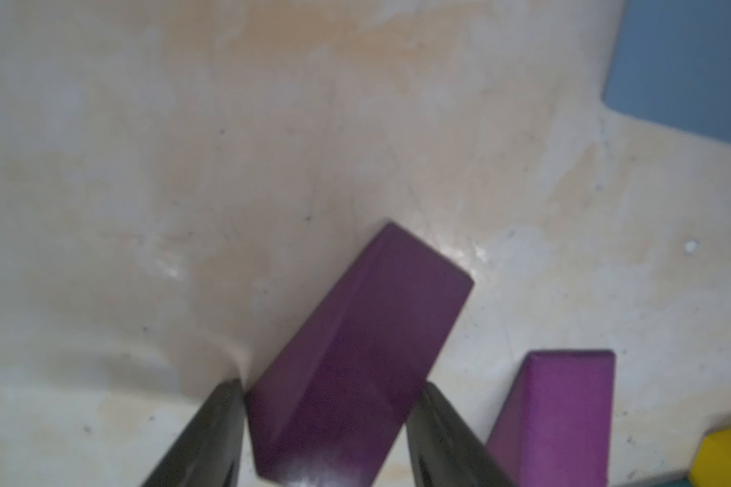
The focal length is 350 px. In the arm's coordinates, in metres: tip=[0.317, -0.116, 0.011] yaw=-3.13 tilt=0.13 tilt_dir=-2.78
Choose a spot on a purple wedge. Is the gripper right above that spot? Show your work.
Purple wedge: pixel (350, 350)
Spot straight below the gripper: (316, 392)
Offset right in the image ~ 0.006 m
Offset up in the image ~ 0.026 m
Image right, in the arm's axes = (cos(yaw), sin(yaw)) = (cos(-3.13), sin(-3.13)) = (-1.000, -0.012)
Image up, in the arm's axes = (-sin(yaw), cos(yaw)) = (0.012, -1.000)
Move = offset right * image right + offset up * image up = 0.006 * (-1.000, -0.012) + 0.026 * (0.012, -1.000) = (-0.006, -0.026) m
Goal = tip + move = (0.317, -0.116) + (-0.006, -0.026) = (0.311, -0.142) m
Length of the move = sqrt((-0.006)**2 + (-0.026)**2) = 0.027 m
Lined up (within 0.02 m)? 0.027 >= 0.02, so no
